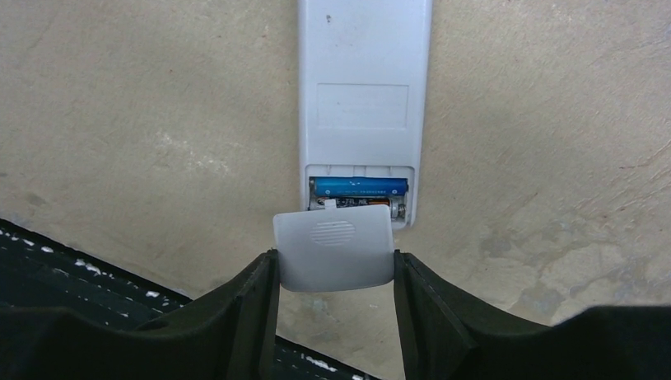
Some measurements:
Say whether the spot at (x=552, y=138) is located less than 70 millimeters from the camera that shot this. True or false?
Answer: False
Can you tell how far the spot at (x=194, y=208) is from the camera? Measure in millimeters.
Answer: Close to 183 millimeters.
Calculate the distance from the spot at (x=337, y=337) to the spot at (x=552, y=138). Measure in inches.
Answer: That's roughly 6.1 inches.
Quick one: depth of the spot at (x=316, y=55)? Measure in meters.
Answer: It's 0.144 meters away.
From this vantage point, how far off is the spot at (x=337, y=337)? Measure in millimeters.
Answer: Around 204 millimeters.
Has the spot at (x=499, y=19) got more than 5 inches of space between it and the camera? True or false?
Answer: True
